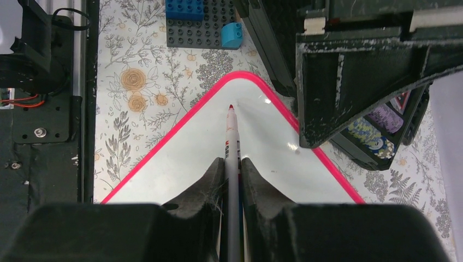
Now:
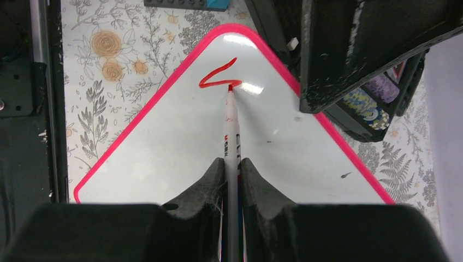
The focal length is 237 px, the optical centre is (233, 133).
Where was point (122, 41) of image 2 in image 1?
[146, 76]
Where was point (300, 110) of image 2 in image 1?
[300, 145]
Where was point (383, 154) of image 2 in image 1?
[391, 182]
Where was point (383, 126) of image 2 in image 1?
[388, 156]
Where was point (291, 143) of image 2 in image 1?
[290, 174]
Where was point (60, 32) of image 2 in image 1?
[96, 70]
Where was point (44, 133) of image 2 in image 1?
[76, 157]
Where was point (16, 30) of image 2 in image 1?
[61, 70]
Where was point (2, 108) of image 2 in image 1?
[44, 135]
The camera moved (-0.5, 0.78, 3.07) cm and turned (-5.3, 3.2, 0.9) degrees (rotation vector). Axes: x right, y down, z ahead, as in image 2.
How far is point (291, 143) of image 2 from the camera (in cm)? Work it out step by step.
Same point in image 1: (290, 174)
Lens distortion: small
Corrected for the turn = (290, 174) rotated by (5.3, -3.2, -0.9) degrees = (276, 151)
Shift in x = 276 - 291 = -15 px
Pixels from centre = 276 - 233 = 43 px
Depth = (focal length · move right - pixels from centre · move ahead) / shift = (237 · (-0.5) - 43 · 3.07) / (-15) = (-118.5 - 132.01) / (-15) = -250.51 / (-15) = 16.7 cm
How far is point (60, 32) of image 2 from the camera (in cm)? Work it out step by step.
Same point in image 1: (96, 70)
Lens distortion: small
Corrected for the turn = (96, 70) rotated by (5.3, -3.2, -0.9) degrees = (72, 46)
Shift in y = 46 - 32 = 14 px
Pixels from centre = 46 - 133 = -87 px
Depth = (focal length · move down - pixels from centre · move ahead) / shift = (237 · 0.78 - (-87) · 3.07) / 14 = (184.86 - (-267.09)) / 14 = 451.95 / 14 = 32.3 cm
